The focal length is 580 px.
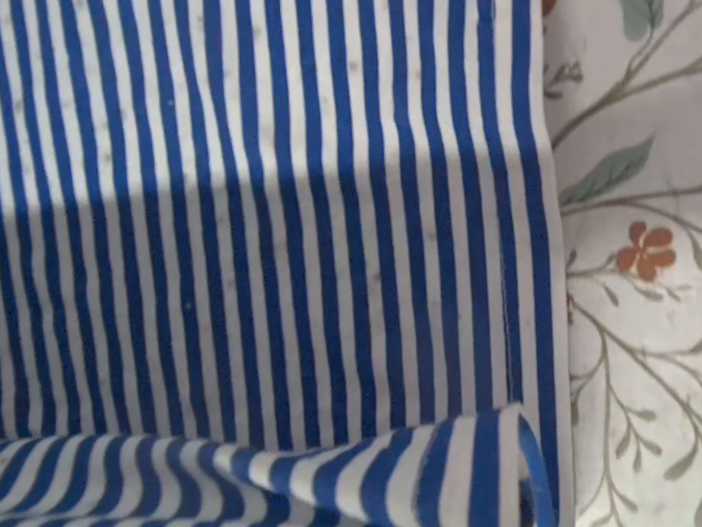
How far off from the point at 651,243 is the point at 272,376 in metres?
0.12

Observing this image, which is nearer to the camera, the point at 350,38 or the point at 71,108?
the point at 350,38

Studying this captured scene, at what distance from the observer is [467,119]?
0.16 m

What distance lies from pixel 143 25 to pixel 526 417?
155 millimetres

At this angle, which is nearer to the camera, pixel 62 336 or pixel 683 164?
pixel 683 164

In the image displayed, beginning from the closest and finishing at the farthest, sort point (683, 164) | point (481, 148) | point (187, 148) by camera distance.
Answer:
point (683, 164) < point (481, 148) < point (187, 148)

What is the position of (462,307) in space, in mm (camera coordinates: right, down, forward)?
(33, 12, 165)

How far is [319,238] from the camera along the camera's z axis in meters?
0.18

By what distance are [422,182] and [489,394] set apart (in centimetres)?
6.0

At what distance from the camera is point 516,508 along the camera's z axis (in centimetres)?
9.5

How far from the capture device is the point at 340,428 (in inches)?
7.29

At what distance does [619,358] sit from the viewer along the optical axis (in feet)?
0.49

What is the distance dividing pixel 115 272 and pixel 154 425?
0.05 metres

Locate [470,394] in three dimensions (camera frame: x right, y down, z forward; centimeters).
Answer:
(3.5, 3.6, 16.7)

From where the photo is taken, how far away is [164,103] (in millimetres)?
194

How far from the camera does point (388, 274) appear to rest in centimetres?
17.3

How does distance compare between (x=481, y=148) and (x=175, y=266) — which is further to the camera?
(x=175, y=266)

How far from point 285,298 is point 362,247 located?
0.03 meters

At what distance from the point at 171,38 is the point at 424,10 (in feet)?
0.25

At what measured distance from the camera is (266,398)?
19.5 centimetres

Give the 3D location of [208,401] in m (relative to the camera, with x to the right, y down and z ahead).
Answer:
(-0.041, 0.040, 0.203)

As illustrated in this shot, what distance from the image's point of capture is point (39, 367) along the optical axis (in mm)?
227

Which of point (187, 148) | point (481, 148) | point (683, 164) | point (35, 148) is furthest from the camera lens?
point (35, 148)
